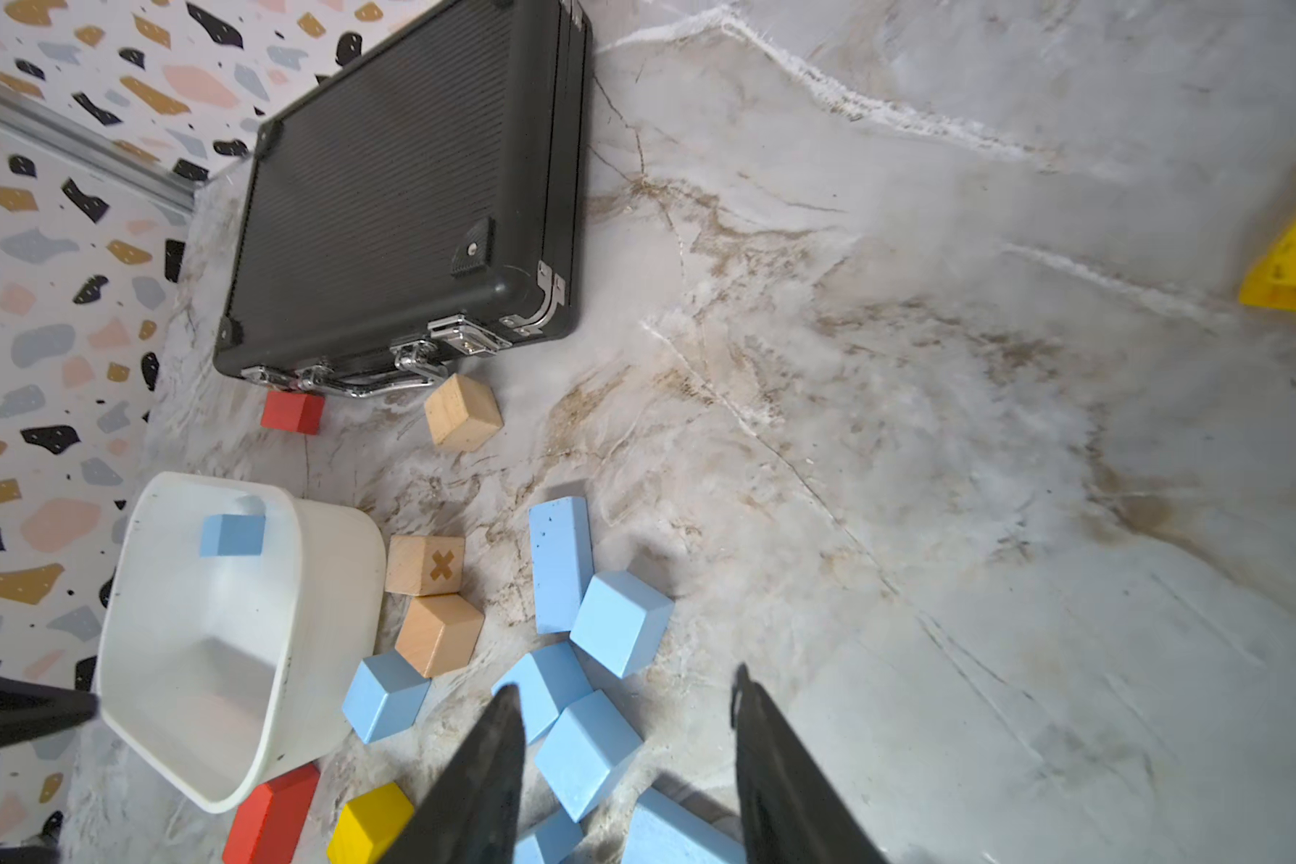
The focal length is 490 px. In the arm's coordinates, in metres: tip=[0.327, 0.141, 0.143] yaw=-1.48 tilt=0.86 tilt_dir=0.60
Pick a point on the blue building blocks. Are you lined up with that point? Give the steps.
Blue building blocks: pixel (619, 620)
Where the gripper would land if lowered vertically: (786, 637)
Gap right in the picture ≈ -0.063 m
Gap up in the picture ≈ 0.005 m
Picture right, in the arm's axes = (cos(yaw), sin(yaw)) = (cos(-1.48), sin(-1.48)) = (0.091, -0.996)
Picture up, in the arm's axes = (-sin(yaw), cos(yaw)) = (0.996, 0.091)
Move = gap right × picture right + gap up × picture up = -0.063 × (0.091, -0.996) + 0.005 × (0.996, 0.091) = (-0.001, 0.063) m
Goal = tip + move = (0.327, 0.141) + (-0.001, 0.063) = (0.326, 0.204) m
Length of the move = √((-0.001)² + 0.063²) = 0.063 m
Lined up (within 0.02 m)? 0.063 ≥ 0.02, so no
